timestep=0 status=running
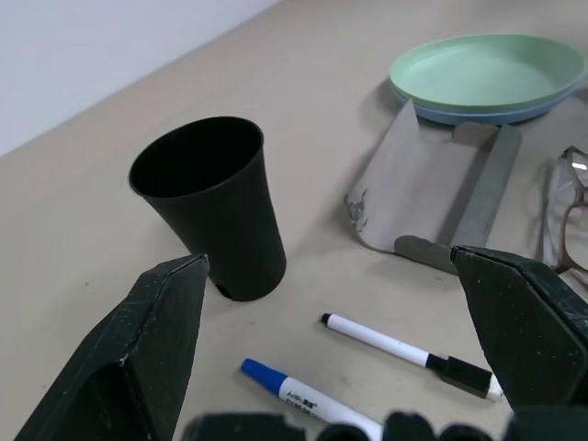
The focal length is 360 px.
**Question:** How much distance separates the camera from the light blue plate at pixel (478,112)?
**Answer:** It's 32.1 centimeters away.

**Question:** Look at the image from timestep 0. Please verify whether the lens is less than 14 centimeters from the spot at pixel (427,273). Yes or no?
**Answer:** No

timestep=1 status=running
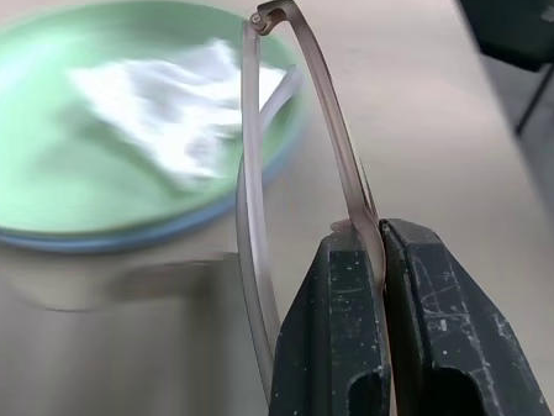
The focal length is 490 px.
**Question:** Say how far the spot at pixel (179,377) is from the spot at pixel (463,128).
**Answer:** Straight line: 19.8 centimeters.

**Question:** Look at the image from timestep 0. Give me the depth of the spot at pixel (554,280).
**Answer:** Maybe 7.3 centimeters.

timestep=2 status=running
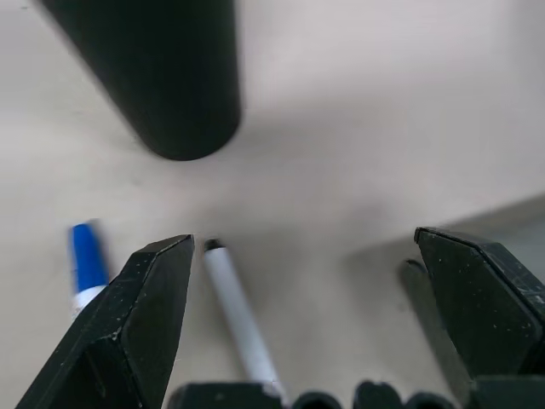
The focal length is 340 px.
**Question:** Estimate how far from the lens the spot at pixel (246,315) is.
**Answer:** Looks like 14.2 centimeters.

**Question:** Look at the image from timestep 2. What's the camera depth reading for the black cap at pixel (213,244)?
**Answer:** About 15.7 centimeters.

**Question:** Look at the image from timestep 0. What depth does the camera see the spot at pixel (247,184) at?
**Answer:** Estimated at 19.3 centimeters.

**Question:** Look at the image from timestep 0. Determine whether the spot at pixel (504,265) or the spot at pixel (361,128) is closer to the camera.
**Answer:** The closer one is the spot at pixel (504,265).

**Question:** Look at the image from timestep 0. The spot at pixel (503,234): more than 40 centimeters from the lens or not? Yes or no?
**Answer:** No

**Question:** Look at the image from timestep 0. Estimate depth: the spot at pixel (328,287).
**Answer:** It's about 25.1 centimeters away.

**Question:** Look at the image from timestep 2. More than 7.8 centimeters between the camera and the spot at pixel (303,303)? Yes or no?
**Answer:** Yes

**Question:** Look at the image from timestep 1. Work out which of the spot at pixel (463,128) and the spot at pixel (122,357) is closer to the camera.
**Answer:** the spot at pixel (122,357)

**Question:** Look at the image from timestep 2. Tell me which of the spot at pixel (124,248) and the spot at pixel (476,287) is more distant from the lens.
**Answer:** My answer is the spot at pixel (124,248).

